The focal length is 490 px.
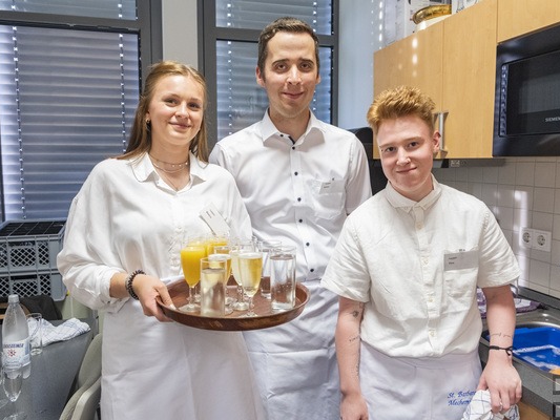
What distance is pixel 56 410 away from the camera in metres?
1.47

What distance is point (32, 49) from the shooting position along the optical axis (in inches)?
125

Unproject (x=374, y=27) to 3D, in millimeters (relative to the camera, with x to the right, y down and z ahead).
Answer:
(593, -1142, 3088)

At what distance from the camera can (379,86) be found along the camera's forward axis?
259 centimetres

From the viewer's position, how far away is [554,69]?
4.91ft

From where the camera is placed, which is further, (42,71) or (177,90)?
(42,71)

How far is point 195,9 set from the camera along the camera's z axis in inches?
125

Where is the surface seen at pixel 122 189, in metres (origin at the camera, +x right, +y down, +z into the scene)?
(-0.43, -0.06, 1.37)

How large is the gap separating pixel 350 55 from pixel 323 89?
0.37 m

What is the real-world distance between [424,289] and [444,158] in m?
0.90

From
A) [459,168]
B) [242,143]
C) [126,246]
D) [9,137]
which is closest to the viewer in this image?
[126,246]

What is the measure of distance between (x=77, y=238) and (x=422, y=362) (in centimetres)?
99

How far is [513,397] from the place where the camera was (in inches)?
50.4

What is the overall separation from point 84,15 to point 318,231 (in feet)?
7.86

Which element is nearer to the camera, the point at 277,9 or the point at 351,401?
the point at 351,401

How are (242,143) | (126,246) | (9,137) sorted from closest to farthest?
1. (126,246)
2. (242,143)
3. (9,137)

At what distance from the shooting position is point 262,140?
1.81 m

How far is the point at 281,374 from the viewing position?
1.71m

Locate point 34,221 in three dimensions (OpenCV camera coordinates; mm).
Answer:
(-1517, 68, 3086)

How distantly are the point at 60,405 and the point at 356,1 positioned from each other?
9.72 feet

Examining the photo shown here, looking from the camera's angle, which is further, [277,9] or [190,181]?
[277,9]

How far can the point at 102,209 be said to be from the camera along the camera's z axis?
1.36m

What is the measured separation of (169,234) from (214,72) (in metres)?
2.27
